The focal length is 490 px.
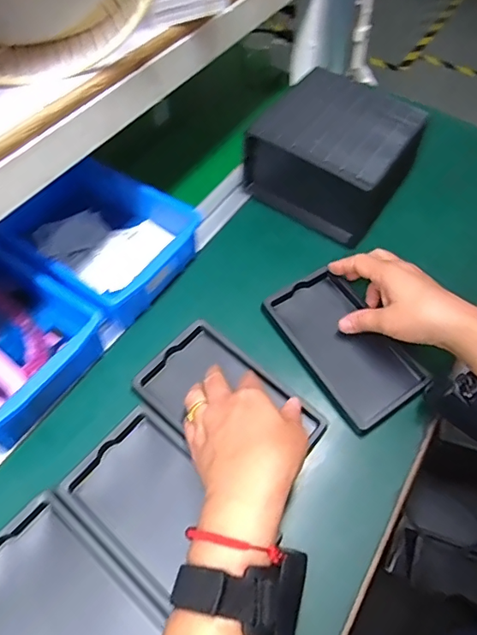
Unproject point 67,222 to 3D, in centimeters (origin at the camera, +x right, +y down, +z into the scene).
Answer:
(-19.4, -11.0, 56.6)

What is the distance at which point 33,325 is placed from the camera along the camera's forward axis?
0.485 meters

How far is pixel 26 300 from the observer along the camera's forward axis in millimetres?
494

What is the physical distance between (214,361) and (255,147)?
0.246 meters

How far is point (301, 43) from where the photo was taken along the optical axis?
633mm

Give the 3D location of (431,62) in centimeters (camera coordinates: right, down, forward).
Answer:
(83.9, -111.1, 198.0)

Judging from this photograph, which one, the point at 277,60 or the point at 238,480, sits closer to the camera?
the point at 238,480

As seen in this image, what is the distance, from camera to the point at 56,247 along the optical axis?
0.538 meters

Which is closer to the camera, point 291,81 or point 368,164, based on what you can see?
point 368,164

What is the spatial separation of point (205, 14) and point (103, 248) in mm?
262

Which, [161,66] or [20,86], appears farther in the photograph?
[161,66]

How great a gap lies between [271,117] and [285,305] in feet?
0.678

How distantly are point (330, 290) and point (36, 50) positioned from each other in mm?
354

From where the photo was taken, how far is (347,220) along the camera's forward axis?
0.550 metres

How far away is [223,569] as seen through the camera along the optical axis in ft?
1.024

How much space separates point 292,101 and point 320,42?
0.166 m

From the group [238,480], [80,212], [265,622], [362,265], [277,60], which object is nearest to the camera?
[265,622]

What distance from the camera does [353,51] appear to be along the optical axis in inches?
26.45

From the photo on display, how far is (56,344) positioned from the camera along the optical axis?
48.8 cm

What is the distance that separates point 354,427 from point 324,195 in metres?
0.251

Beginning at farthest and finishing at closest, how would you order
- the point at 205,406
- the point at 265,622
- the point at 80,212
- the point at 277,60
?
1. the point at 277,60
2. the point at 80,212
3. the point at 205,406
4. the point at 265,622

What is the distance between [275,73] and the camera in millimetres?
705

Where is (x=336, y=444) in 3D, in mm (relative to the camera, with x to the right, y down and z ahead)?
(89, 112, 457)
